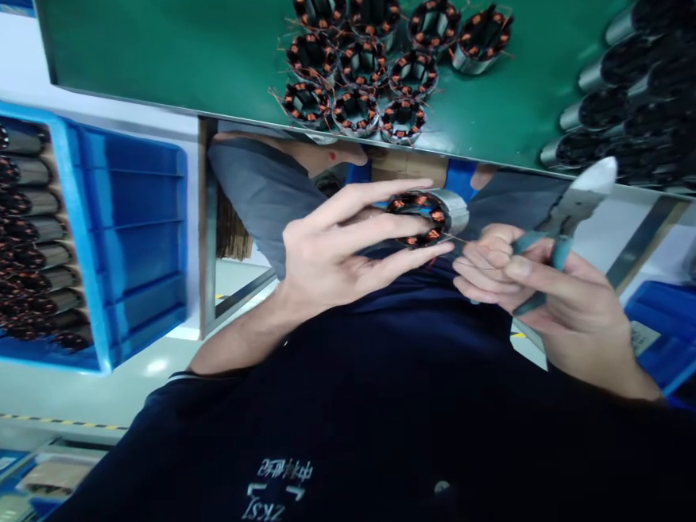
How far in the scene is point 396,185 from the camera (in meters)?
0.156

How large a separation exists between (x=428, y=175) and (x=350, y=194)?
0.941 m

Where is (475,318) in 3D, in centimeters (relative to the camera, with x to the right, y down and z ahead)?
(16.7, 9.9, 30.9)

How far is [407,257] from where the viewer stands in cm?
17.5

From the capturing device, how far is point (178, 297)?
56.4cm

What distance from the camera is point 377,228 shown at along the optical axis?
0.150 metres

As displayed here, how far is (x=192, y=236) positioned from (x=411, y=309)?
1.434 feet

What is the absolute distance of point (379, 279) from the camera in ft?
0.602

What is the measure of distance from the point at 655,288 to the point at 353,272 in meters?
0.626

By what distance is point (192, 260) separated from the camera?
0.529 meters

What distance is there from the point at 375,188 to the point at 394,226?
0.035 m

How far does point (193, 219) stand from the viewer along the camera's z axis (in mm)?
484

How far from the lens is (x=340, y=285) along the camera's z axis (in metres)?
0.184

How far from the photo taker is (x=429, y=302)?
33.2cm

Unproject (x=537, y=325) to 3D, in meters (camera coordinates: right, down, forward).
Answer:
(0.166, 0.075, 0.203)

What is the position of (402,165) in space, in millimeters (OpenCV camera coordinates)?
(220, -512, 960)

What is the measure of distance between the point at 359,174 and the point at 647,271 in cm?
88.9
